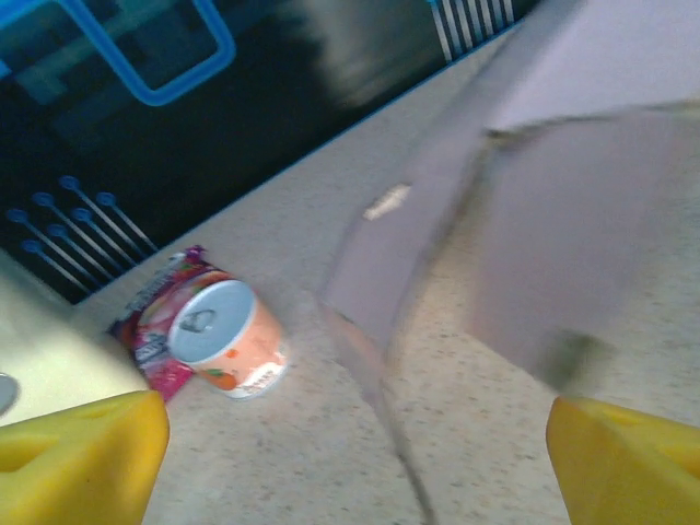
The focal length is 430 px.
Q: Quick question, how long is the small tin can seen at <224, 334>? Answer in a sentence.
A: From one end to the other, the small tin can seen at <224, 334> is roughly 9.6 cm.
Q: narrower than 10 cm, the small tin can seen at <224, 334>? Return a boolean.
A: true
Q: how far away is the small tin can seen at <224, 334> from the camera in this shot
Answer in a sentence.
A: The distance from the camera to the small tin can seen at <224, 334> comes out to 31.0 cm.
